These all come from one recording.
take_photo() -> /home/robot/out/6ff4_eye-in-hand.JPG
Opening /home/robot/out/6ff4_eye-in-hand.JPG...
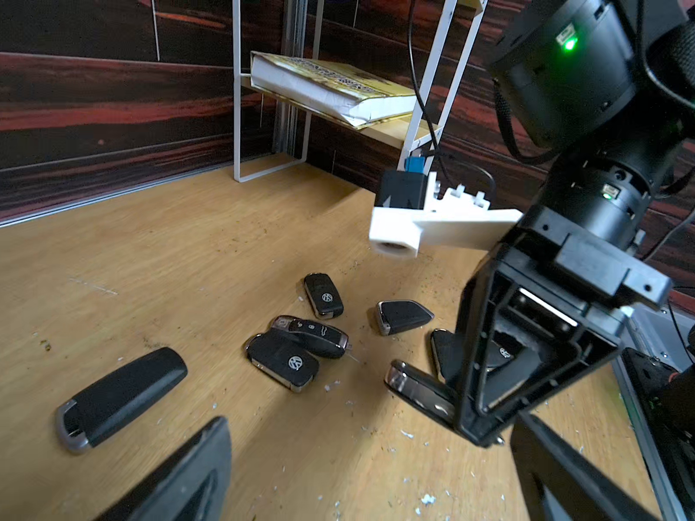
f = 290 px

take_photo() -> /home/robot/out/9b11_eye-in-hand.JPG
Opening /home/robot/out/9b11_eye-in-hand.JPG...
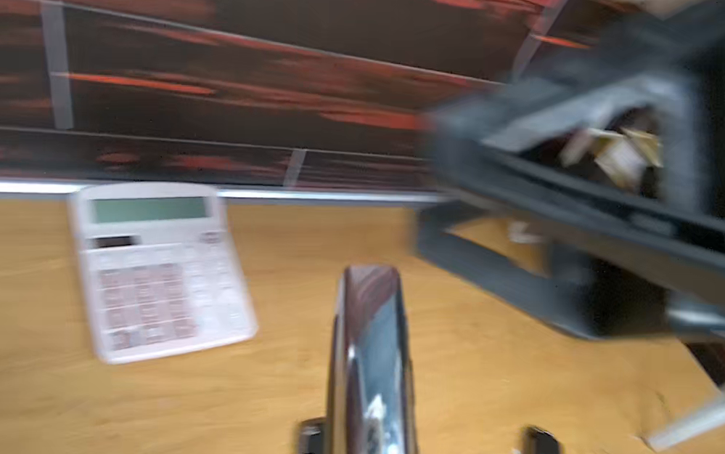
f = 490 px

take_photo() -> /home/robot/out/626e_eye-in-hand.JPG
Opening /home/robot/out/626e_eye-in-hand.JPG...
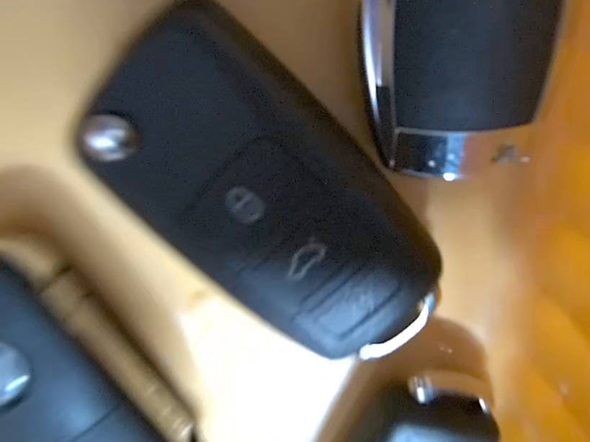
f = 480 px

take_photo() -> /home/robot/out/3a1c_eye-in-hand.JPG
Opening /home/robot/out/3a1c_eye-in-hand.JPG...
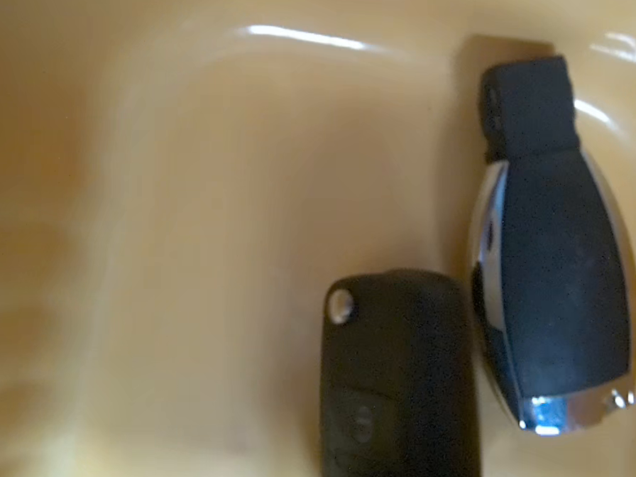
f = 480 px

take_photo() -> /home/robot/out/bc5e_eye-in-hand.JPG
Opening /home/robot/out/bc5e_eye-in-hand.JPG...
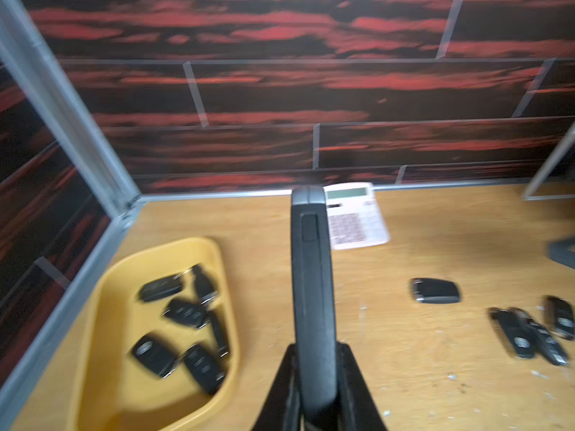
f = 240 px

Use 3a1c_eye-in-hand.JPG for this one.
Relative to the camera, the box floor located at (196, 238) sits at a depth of 11 cm.
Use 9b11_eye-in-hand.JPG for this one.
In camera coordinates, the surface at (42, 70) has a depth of 42 cm.
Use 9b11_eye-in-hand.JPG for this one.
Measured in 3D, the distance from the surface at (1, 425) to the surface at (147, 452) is 9 cm.
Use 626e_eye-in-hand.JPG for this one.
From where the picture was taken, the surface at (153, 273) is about 11 cm away.
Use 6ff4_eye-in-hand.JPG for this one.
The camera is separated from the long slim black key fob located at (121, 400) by 22 cm.
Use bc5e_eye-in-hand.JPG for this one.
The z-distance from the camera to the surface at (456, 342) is 33 cm.
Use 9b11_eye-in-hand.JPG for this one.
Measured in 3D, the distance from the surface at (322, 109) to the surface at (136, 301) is 27 cm.
